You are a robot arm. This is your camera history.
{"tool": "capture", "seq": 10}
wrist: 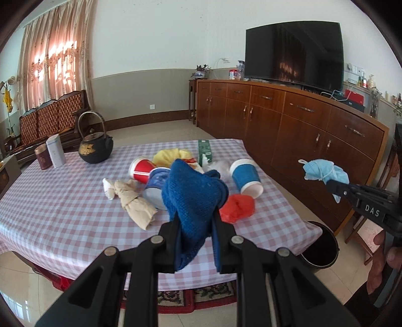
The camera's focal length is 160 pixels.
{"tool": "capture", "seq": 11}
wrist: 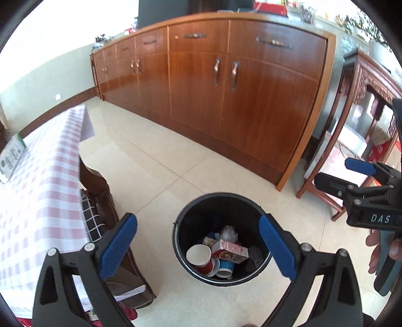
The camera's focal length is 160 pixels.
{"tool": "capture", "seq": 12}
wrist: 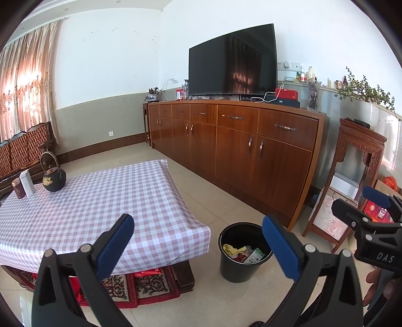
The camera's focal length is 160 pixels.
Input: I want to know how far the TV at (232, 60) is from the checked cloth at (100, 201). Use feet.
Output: 4.9 feet
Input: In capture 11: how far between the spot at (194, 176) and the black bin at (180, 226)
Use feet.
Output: 1.5 feet
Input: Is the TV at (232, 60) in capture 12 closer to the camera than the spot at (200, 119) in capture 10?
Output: yep
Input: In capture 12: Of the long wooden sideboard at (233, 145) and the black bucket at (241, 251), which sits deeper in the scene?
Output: the long wooden sideboard
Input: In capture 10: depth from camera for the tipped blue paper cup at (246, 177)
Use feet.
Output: 1.1 feet
